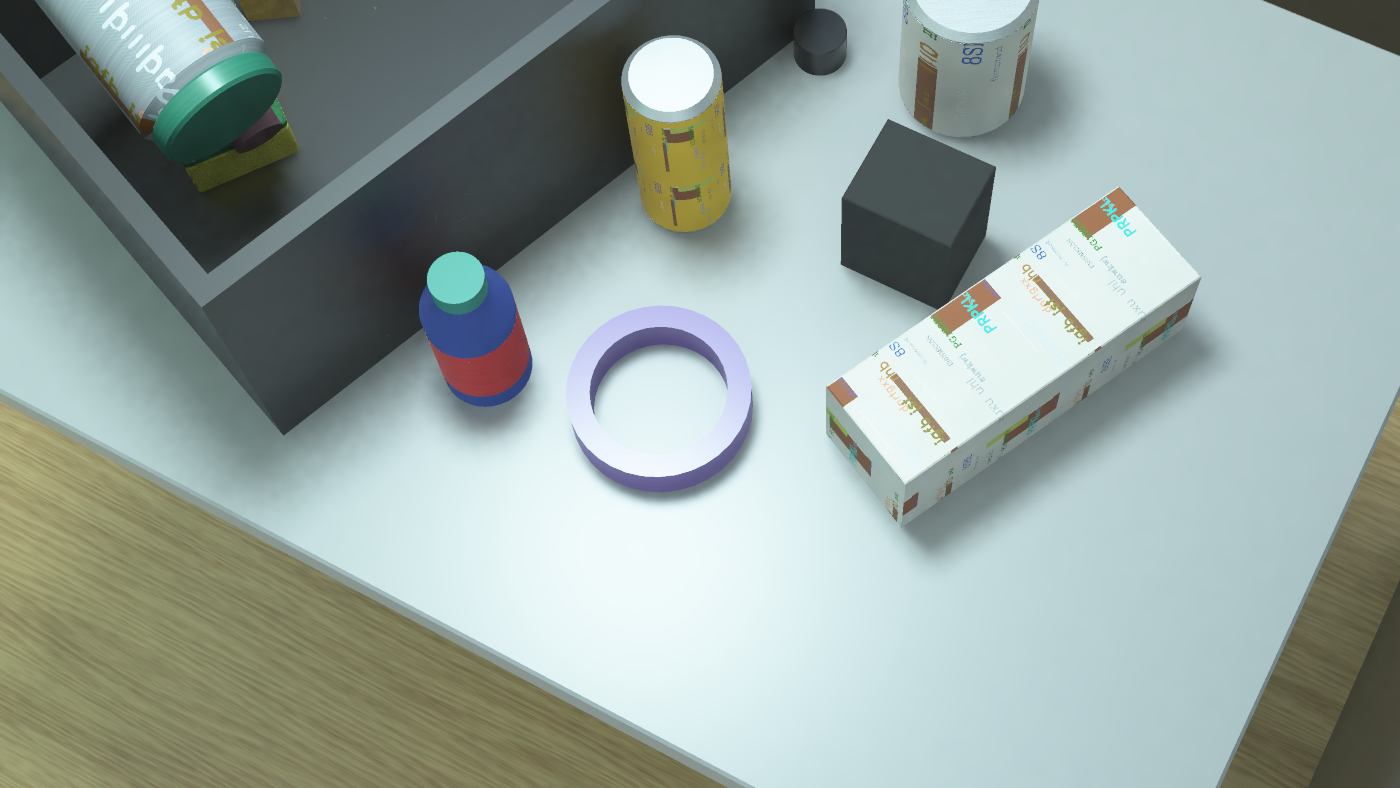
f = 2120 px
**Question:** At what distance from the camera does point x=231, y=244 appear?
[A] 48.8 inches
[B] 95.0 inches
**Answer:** A

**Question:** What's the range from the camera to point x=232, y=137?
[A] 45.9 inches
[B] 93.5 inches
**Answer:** A

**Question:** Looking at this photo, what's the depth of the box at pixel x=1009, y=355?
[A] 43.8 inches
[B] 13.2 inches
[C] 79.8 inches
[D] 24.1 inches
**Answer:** A

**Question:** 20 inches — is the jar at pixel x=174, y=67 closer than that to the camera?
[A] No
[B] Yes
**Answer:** A

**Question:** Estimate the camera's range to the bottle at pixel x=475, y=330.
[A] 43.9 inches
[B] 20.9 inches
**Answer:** A

